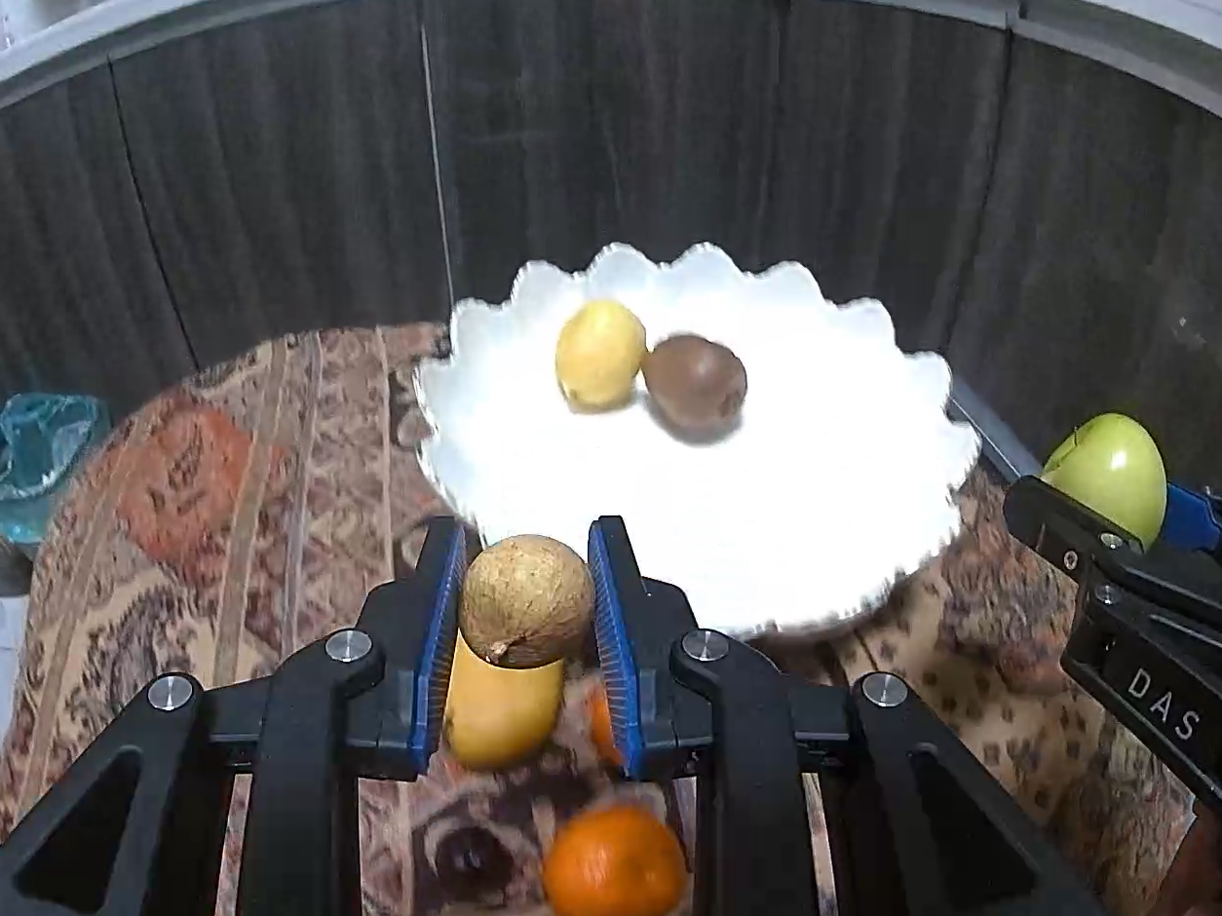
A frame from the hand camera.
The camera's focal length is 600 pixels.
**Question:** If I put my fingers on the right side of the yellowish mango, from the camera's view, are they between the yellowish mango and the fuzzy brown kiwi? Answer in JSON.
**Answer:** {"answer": "yes"}

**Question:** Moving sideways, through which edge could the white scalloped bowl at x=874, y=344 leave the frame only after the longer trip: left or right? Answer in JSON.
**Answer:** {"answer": "left"}

